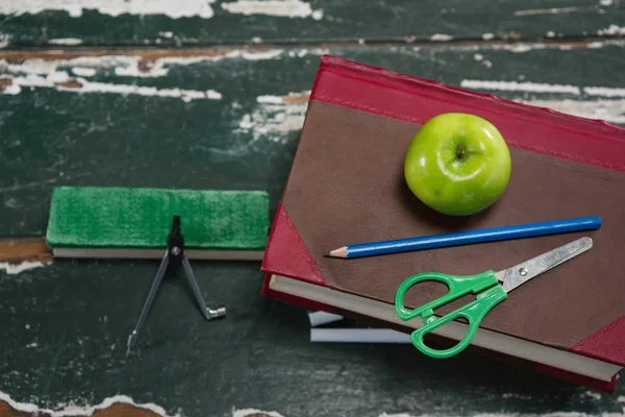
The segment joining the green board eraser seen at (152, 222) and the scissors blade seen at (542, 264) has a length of 265 millimetres.
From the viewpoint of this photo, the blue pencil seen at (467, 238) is 642 millimetres away.
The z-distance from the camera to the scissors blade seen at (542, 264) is 642 millimetres.
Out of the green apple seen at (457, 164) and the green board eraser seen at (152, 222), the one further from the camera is the green board eraser.
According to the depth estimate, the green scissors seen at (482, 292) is 634 millimetres from the camera.
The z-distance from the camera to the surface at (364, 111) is 671 millimetres.
